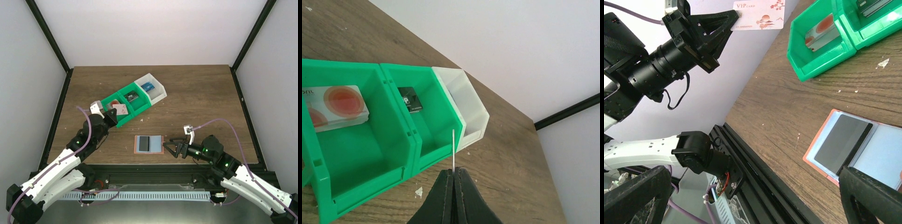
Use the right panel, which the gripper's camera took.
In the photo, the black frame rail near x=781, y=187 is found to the right of the gripper.
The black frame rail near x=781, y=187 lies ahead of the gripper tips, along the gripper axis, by 17.3 cm.
